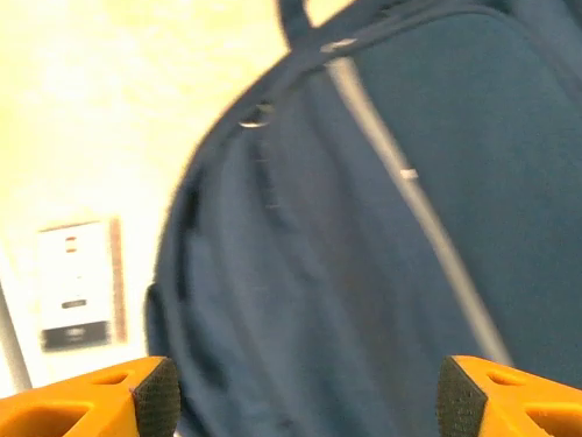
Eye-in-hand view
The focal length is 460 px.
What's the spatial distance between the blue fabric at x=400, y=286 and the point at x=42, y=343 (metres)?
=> 0.253 m
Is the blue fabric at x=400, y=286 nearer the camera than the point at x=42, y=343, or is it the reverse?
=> the blue fabric at x=400, y=286
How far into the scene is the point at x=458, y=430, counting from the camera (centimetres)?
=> 8.3 cm
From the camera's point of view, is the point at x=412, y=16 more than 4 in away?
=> yes
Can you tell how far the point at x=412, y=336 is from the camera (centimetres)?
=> 18.9 cm
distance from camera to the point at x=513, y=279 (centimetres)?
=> 19.4 cm
